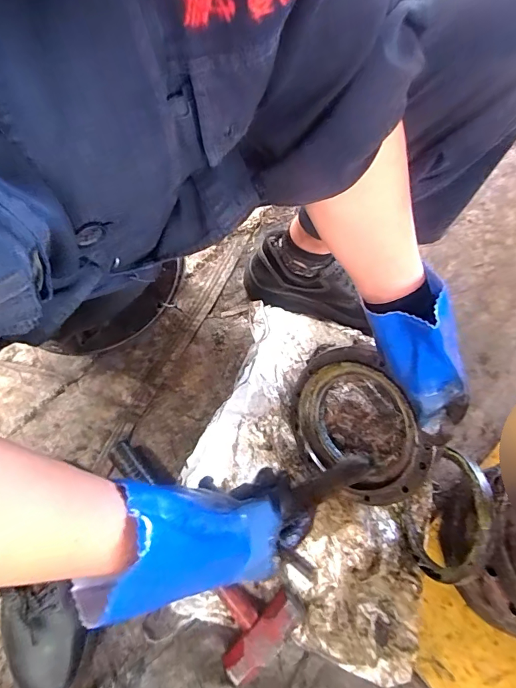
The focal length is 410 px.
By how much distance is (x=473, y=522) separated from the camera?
0.47 metres

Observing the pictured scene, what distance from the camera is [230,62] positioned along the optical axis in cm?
20.0

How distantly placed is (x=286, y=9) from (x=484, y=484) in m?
0.47

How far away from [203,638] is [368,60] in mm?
623

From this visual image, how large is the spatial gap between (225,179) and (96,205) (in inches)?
6.45

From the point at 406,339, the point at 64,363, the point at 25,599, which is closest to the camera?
the point at 406,339

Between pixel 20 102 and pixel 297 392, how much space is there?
1.569ft

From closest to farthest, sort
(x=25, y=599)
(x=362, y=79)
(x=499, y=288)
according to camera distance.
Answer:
1. (x=362, y=79)
2. (x=25, y=599)
3. (x=499, y=288)

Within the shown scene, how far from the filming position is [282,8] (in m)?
0.19

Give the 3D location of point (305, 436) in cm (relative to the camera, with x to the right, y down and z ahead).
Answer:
(6.7, 12.9, 57.9)

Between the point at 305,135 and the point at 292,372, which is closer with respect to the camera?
the point at 305,135

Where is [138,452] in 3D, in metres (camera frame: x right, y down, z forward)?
(-0.174, 0.159, 0.603)

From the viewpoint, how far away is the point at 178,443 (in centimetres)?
61.2

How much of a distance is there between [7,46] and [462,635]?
2.289 ft

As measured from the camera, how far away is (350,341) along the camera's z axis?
625 millimetres

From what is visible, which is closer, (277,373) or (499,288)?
(277,373)

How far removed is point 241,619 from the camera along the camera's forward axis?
19.94 inches

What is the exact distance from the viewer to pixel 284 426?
60.2cm

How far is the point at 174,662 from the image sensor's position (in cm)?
51.4

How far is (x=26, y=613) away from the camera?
449 millimetres

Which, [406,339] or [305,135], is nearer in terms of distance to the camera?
[305,135]

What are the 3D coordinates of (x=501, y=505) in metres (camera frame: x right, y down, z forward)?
(0.256, 0.170, 0.435)

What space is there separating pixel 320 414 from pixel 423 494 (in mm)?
185
